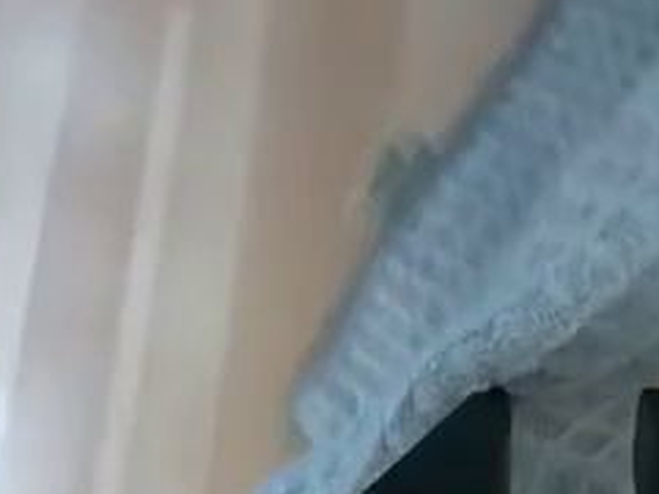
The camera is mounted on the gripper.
Prompt: Which of the two, the spot at (20, 179) or the spot at (308, 34), is further from the camera?
Response: spot at (20, 179)

Prompt: How far is the spot at (113, 303) away from the spot at (171, 344)? Answer in cm.
Response: 3.1

Prompt: How far is the spot at (251, 6) from me, looking through this camera? Answer in cm.
Response: 26.6

Prompt: How much distance separates the camera from the spot at (588, 15)? Answer in cm.
Response: 18.1

Prompt: the camera and the spot at (113, 303) less than 20 centimetres apart? Answer yes or no.
Response: No

Prompt: How far from the camera would you say the spot at (237, 105) is? Answer in cm.
Response: 25.9

Prompt: Give me the range from the camera to the spot at (171, 344). Answer in cm.
Response: 25.1

Prompt: Find the distance between the spot at (308, 34) and the spot at (237, 105). Answer in cm.
Response: 2.9

